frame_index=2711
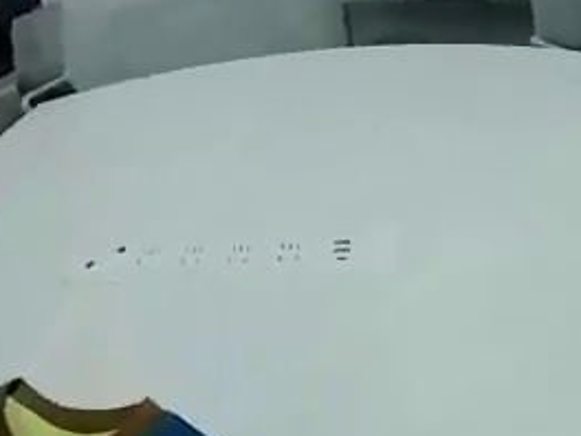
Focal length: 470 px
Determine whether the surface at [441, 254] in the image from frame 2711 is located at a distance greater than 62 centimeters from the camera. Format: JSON {"value": false}
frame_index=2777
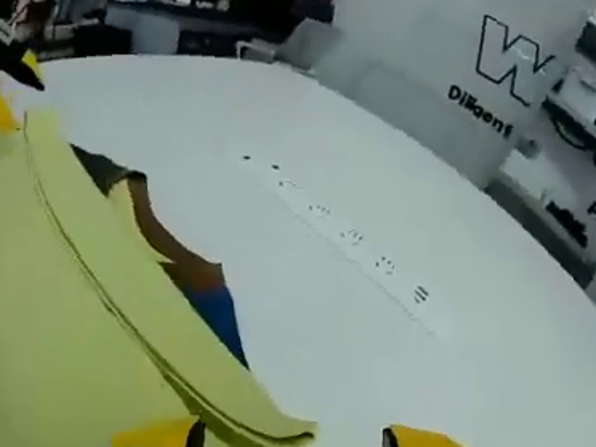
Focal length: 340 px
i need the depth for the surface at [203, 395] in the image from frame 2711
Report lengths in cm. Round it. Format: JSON {"value_cm": 27}
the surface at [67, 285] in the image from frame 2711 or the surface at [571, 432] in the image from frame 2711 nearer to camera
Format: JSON {"value": "surface at [571, 432] in the image from frame 2711"}
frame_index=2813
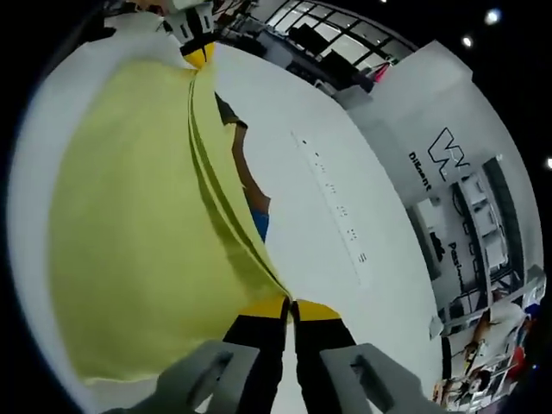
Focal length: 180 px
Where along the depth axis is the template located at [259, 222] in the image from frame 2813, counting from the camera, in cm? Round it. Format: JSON {"value_cm": 17}
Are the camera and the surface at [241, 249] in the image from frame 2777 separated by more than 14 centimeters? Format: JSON {"value": true}
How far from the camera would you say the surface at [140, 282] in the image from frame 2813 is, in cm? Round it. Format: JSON {"value_cm": 8}
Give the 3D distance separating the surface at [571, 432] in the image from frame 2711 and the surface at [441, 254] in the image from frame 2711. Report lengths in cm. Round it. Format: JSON {"value_cm": 17}
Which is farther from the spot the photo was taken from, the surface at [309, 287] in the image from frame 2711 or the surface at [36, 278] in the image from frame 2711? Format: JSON {"value": "surface at [36, 278] in the image from frame 2711"}
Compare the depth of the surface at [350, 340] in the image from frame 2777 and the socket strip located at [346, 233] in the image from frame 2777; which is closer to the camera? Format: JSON {"value": "surface at [350, 340] in the image from frame 2777"}
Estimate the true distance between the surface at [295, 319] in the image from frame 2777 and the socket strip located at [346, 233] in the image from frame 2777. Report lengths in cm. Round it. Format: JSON {"value_cm": 15}
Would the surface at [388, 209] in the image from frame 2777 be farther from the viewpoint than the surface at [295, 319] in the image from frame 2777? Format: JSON {"value": true}
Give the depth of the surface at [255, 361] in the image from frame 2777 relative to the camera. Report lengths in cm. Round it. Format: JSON {"value_cm": 21}
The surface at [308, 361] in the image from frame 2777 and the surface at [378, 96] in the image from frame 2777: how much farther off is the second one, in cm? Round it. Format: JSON {"value_cm": 84}
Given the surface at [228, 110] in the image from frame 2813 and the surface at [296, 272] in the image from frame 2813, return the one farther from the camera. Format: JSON {"value": "surface at [228, 110] in the image from frame 2813"}
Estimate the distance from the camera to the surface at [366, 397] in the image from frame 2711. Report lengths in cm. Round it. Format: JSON {"value_cm": 26}
